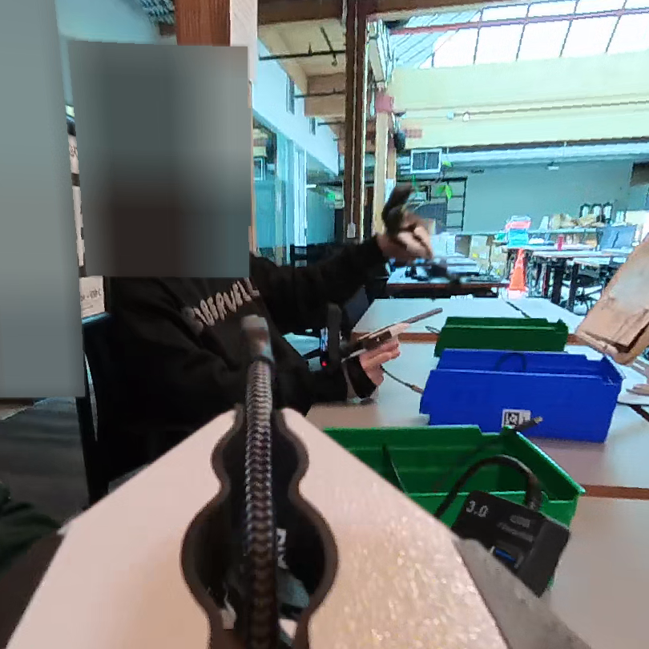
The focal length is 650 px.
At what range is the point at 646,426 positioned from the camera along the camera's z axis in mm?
1113

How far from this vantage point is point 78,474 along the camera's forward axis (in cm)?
288.1

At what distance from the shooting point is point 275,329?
1270 millimetres

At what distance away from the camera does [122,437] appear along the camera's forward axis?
125.1 cm

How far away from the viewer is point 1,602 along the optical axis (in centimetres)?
7.3
